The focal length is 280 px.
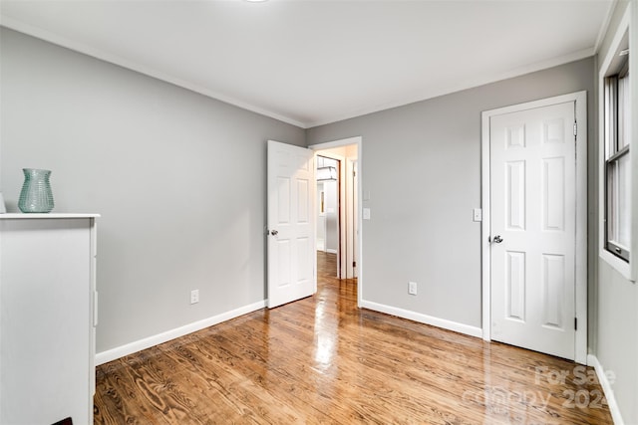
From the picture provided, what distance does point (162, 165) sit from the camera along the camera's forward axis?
250 cm

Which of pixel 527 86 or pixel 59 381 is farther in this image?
pixel 527 86

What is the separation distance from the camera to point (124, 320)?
88.6 inches

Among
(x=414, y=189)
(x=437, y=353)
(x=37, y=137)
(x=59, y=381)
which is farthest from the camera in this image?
(x=414, y=189)

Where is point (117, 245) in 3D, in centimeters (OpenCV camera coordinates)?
(-161, 26, 221)

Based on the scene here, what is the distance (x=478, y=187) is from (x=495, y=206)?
0.23m

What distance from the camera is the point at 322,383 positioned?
74.9 inches

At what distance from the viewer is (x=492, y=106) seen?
8.27ft

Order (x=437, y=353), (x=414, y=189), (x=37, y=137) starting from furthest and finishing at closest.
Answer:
(x=414, y=189), (x=437, y=353), (x=37, y=137)

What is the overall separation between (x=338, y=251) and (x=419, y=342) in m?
2.57

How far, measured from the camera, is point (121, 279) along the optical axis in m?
2.23

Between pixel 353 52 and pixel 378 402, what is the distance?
2.46 m

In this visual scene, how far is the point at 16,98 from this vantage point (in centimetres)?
181

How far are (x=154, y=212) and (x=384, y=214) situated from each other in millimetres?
2334

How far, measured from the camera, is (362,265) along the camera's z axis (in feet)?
11.1

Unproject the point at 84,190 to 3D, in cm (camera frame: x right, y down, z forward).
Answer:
(-174, -16, 206)

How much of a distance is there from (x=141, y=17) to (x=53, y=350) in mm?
1965

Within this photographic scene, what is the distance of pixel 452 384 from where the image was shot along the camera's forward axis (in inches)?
74.1

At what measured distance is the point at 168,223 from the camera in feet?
8.32

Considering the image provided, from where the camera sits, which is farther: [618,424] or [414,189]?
[414,189]

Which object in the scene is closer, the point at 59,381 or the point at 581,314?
the point at 59,381

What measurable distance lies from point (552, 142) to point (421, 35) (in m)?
1.39

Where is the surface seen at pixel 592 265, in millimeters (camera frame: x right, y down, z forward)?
(2055, 397, 2084)
